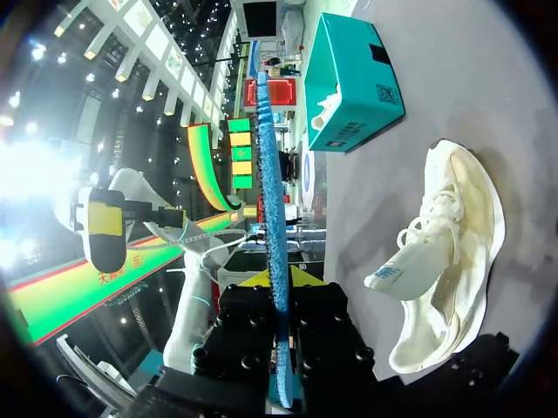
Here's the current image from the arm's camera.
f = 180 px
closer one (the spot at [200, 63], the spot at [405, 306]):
the spot at [405, 306]
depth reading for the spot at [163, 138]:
18.9 ft
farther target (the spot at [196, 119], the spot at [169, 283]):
the spot at [196, 119]
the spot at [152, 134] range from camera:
16.8 ft
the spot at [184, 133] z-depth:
23.0 ft
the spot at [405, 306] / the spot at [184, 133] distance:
28.8 ft
